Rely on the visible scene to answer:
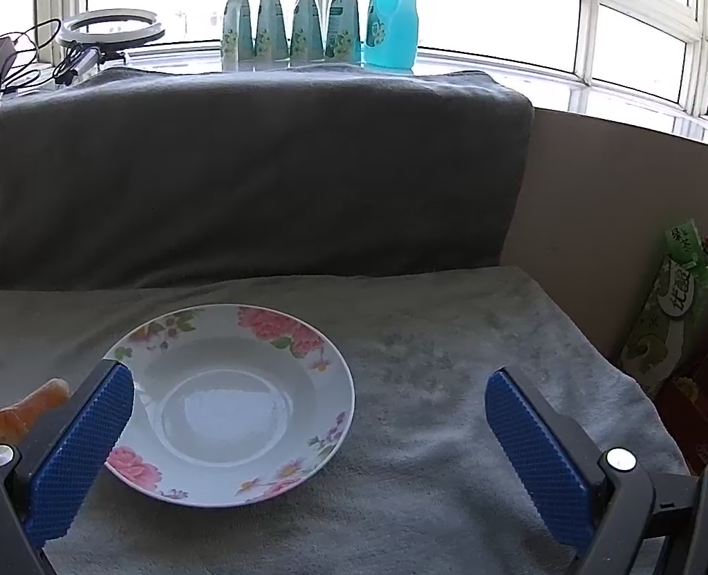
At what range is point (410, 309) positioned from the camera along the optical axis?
404mm

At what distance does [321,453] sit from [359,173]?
0.892 ft

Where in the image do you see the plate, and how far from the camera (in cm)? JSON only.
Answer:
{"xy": [228, 473], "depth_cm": 23.4}

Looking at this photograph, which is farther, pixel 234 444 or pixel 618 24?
pixel 618 24

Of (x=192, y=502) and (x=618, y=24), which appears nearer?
(x=192, y=502)

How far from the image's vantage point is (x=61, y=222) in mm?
364

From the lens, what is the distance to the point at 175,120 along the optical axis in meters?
0.34

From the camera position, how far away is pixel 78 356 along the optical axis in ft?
1.00

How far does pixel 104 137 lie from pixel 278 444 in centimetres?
31.3

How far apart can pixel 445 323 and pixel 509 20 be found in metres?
1.16

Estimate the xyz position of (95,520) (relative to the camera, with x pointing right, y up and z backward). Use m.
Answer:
(-0.149, -0.146, -0.194)

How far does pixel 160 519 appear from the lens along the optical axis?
8.14 inches

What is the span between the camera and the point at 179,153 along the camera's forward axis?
0.36 metres

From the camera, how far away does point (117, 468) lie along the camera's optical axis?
0.666 feet

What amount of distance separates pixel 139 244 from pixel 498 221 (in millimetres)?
395

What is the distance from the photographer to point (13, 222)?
346 mm

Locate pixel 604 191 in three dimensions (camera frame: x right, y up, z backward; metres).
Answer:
(0.346, 0.121, -0.499)

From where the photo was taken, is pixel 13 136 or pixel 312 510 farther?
pixel 13 136
